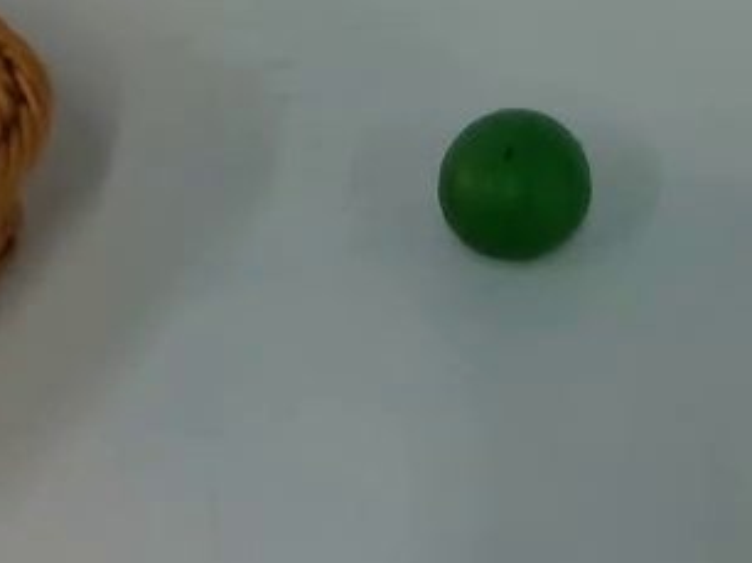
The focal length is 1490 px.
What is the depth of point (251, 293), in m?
0.449
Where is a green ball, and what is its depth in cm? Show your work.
Pixel: (517, 183)
Opposite edges: (438, 185), (591, 185)
Apparent size = 591 - 438 = 153 px
Real size ≈ 4.4 cm
Distance from the camera = focal length · real size / apparent size = 1490 · 4.4 / 153 = 42.8 cm
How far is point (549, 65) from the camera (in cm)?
48.0
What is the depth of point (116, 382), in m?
0.438
